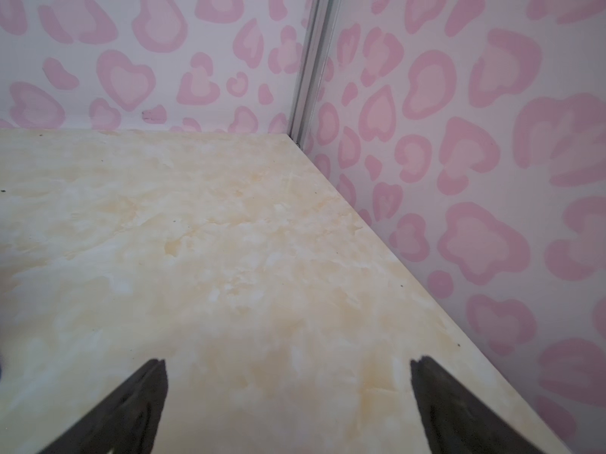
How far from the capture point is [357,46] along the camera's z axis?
1.326 ft

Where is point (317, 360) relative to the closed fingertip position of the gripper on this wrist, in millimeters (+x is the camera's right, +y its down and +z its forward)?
(17, 46, 104)

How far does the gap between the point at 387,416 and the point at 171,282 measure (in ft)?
0.631

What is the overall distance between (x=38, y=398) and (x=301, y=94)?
0.506 meters

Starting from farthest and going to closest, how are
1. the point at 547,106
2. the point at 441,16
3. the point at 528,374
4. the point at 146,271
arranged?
the point at 441,16 → the point at 528,374 → the point at 547,106 → the point at 146,271

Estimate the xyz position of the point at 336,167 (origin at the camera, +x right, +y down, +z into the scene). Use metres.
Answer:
(0.061, -0.104, 0.480)

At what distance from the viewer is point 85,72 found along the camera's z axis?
1.101 feet

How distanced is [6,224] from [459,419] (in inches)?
13.30

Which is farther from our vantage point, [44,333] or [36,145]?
[36,145]

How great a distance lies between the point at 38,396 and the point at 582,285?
0.411m

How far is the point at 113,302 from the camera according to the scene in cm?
18.6

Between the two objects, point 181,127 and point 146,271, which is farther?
point 181,127

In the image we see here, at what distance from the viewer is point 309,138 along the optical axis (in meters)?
0.537

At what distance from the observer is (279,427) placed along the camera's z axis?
16.0cm

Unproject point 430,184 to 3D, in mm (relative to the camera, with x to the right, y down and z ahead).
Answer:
(163, -51, 337)

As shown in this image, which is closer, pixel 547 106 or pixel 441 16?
pixel 547 106

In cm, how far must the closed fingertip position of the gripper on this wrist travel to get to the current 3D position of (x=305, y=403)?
10.2

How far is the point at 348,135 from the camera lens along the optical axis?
1.459ft

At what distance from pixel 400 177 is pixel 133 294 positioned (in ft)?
1.136

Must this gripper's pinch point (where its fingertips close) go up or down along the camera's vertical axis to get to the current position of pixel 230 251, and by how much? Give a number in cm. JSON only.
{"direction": "up", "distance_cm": 2.7}

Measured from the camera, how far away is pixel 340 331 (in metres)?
0.221

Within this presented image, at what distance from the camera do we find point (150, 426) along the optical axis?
0.266 ft

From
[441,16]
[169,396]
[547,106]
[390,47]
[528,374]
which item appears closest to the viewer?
[169,396]

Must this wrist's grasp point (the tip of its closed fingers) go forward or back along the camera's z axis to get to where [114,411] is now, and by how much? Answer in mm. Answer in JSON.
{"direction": "back", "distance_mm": 28}

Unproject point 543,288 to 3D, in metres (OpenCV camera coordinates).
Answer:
(0.230, 0.055, 0.257)

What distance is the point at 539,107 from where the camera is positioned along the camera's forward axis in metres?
0.244

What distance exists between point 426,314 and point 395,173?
0.633ft
